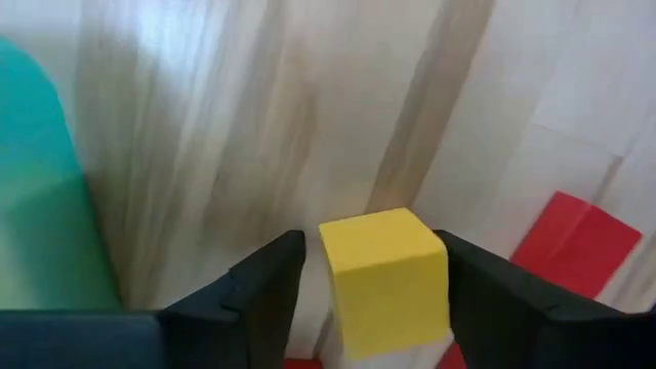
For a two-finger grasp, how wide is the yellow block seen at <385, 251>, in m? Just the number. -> 0.028
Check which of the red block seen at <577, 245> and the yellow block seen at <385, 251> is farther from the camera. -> red block
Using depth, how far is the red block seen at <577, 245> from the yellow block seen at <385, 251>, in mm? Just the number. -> 78
